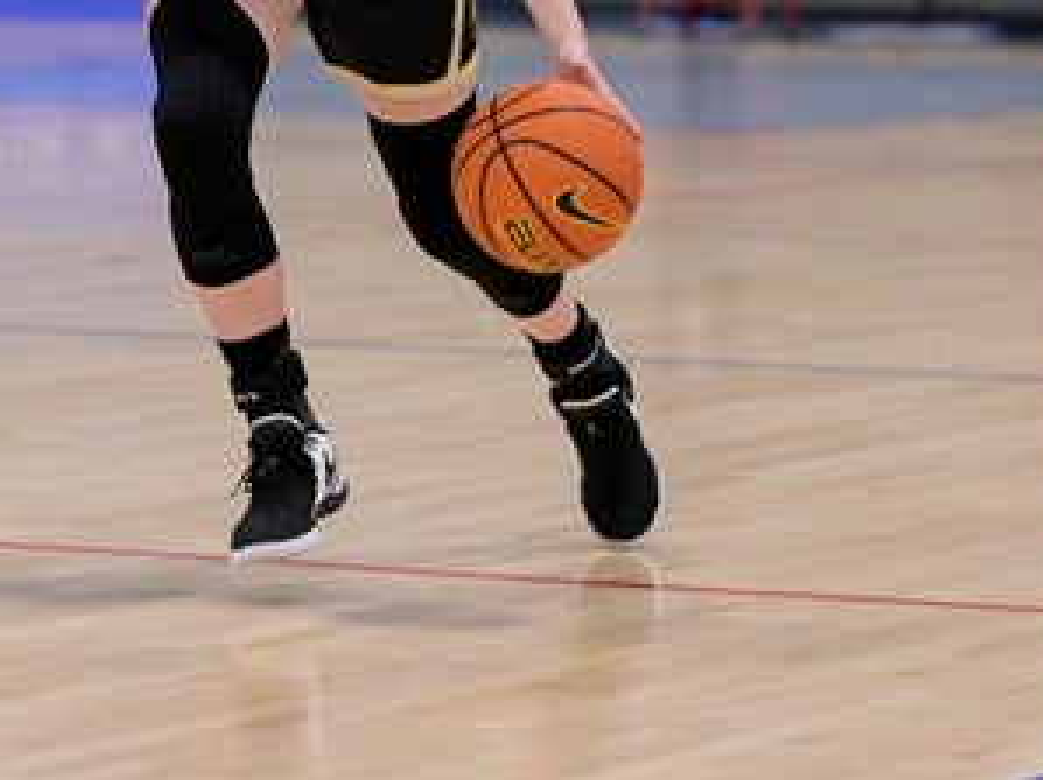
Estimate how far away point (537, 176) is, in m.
10.258
